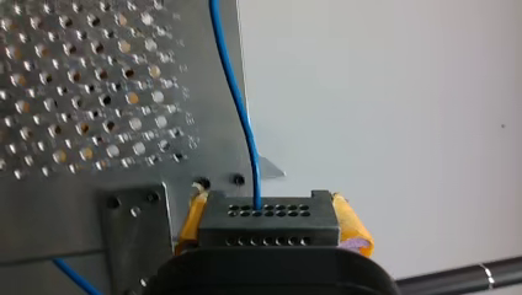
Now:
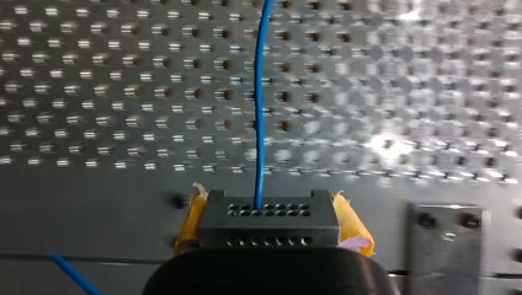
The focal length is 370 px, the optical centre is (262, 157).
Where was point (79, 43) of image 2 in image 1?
out of view
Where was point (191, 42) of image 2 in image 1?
out of view
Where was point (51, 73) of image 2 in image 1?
out of view
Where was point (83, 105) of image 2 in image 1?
out of view
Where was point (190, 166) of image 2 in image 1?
out of view
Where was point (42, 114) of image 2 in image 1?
out of view
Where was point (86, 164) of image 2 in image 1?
out of view
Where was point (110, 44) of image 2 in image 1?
out of view
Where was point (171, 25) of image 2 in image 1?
out of view
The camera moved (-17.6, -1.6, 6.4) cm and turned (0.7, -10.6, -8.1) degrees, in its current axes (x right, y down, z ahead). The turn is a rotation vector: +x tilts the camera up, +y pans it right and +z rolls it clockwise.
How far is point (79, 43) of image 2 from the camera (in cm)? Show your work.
Match in image 1: out of view, so can't triangulate
Estimated depth ≈ 24.6 cm
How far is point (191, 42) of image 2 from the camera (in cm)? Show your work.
Match in image 1: out of view, so can't triangulate
Estimated depth ≈ 24.6 cm
